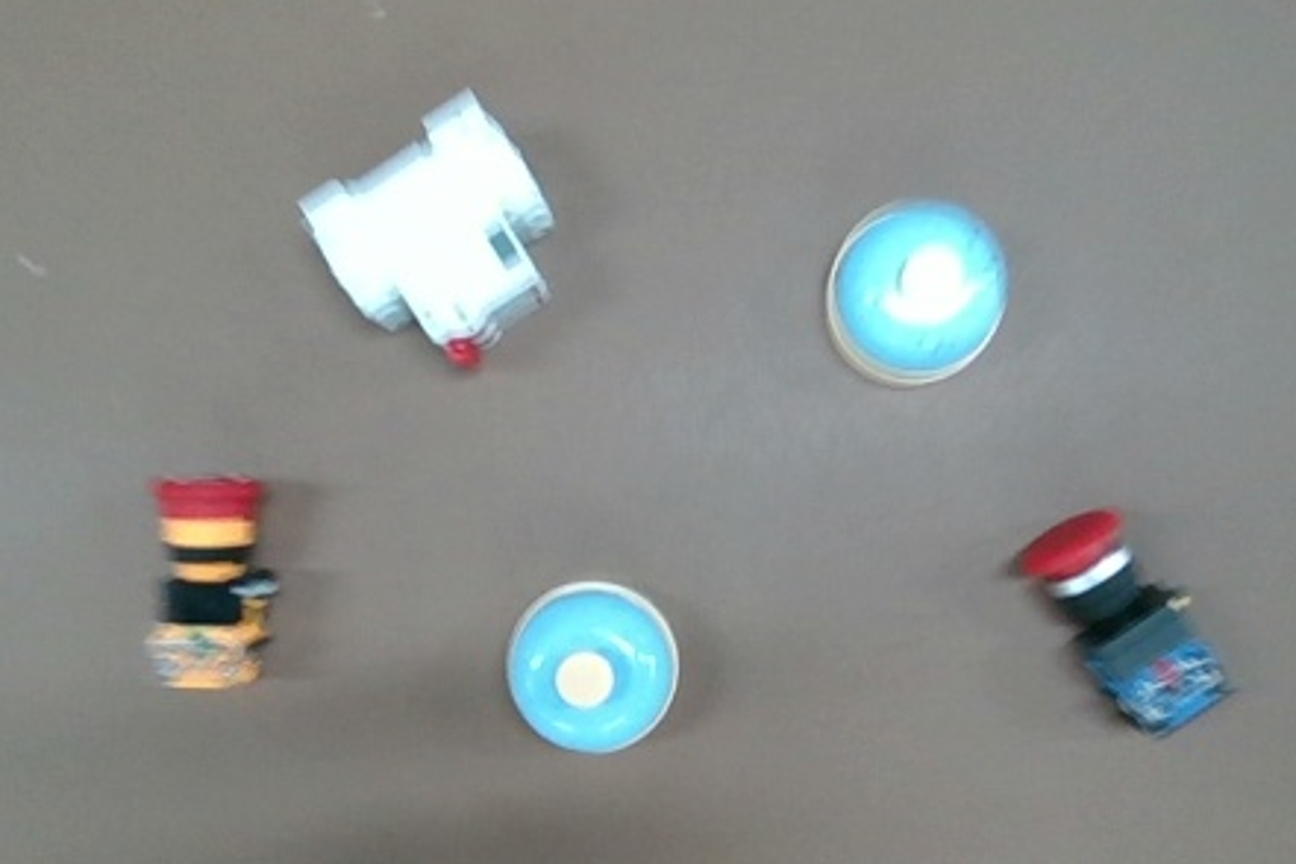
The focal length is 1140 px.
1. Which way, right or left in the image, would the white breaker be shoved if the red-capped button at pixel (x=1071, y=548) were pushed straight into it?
Left.
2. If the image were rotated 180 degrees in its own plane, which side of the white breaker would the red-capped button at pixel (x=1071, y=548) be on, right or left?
Left.
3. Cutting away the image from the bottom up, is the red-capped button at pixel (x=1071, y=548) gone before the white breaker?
Yes.
